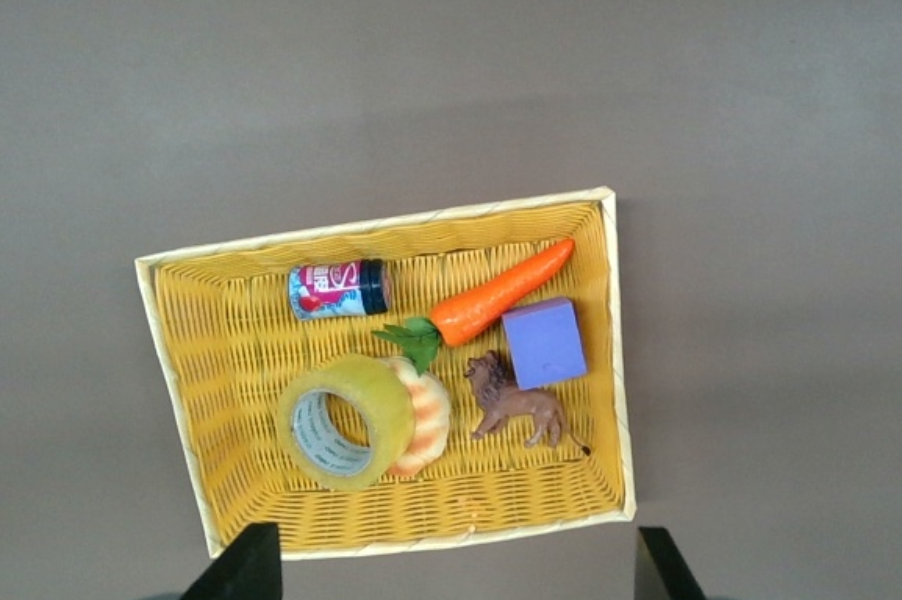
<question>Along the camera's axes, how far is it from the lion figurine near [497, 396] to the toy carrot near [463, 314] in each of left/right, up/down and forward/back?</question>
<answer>1.2 inches left, 2.9 inches up, 0.9 inches back</answer>
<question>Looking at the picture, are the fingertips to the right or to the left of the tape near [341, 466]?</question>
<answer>right</answer>
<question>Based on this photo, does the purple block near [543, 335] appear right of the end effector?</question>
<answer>yes</answer>
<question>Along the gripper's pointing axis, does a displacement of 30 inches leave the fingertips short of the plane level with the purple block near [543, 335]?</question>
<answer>no</answer>
